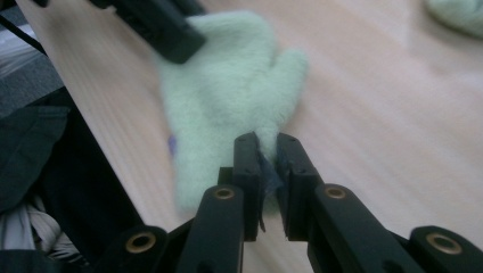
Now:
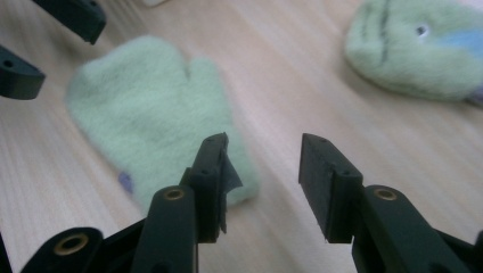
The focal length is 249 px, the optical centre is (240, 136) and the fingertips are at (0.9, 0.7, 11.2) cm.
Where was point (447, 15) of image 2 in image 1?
out of view
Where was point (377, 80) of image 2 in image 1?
[471, 27]
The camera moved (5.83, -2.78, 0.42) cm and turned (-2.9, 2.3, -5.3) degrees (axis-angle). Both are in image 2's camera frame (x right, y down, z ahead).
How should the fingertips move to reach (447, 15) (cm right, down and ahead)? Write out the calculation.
In image 1: out of view, so can't triangulate
Estimated depth ~ 14.8 cm
Right of the camera = (x - centre x) * depth / focal length = (447 - 240) * 14.8 / 249 = 12.3 cm
Down from the camera = (y - centre y) * depth / focal length = (15 - 136) * 14.8 / 249 = -7.2 cm
Offset = (right, down, depth) - fingertips = (12.3, -7.2, 14.8) - (0.9, 0.7, 11.2) = (11.4, -7.9, 3.6) cm
Would closing now pinch that exact spot? no
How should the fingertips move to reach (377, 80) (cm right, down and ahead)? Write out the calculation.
In image 1: (471, 27)
Lens distortion: small
Without the rotation = (471, 27) rotated by (2.9, -2.3, 5.3) degrees = (467, 37)
Disparity in x = 467 - 377 = 90 px
Pixels from centre = 467 - 240 = 227 px
Depth = (focal length * move right - pixels from centre * move ahead) / disparity = (249 * 5.83 - 227 * 0.42) / 90 = (1451.67 - 95.34) / 90 = 1356.33 / 90 = 15.1 cm
Right of the camera = (x - centre x) * depth / focal length = (377 - 240) * 15.1 / 249 = 8.3 cm
Down from the camera = (y - centre y) * depth / focal length = (80 - 136) * 15.1 / 249 = -3.4 cm
Offset = (right, down, depth) - fingertips = (8.3, -3.4, 15.1) - (0.9, 0.7, 11.2) = (7.4, -4.1, 3.9) cm
Would closing now pinch that exact spot? no
